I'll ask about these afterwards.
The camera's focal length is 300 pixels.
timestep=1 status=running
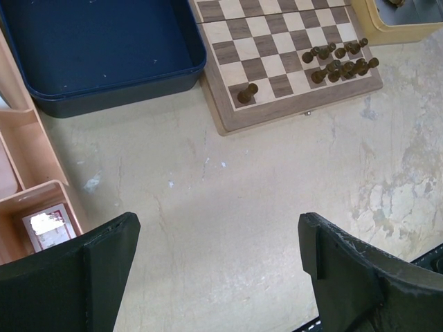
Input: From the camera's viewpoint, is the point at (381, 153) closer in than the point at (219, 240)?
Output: no
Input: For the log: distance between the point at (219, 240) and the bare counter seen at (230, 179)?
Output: 77 millimeters
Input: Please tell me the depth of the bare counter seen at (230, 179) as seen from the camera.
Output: 383 millimeters
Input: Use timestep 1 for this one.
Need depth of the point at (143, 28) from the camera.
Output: 381 millimeters
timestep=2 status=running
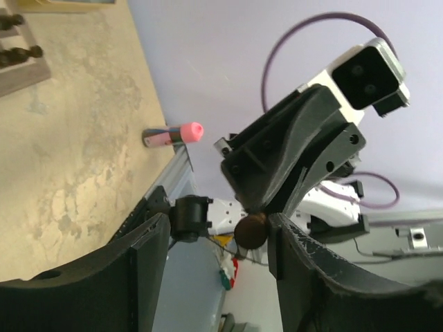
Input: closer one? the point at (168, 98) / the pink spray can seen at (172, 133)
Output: the pink spray can seen at (172, 133)
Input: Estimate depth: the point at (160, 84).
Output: 794 millimeters
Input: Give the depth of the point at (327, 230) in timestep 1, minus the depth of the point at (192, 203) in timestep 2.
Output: -461 millimeters
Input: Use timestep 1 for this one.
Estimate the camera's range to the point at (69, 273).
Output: 87 millimeters
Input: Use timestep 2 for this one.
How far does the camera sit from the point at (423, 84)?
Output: 652 millimeters
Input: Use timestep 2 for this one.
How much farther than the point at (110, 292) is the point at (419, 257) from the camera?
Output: 735 millimeters
